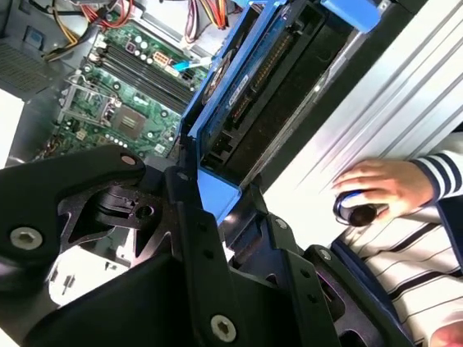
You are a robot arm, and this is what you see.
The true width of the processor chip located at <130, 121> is 0.043 m.
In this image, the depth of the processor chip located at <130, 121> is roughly 0.471 m.
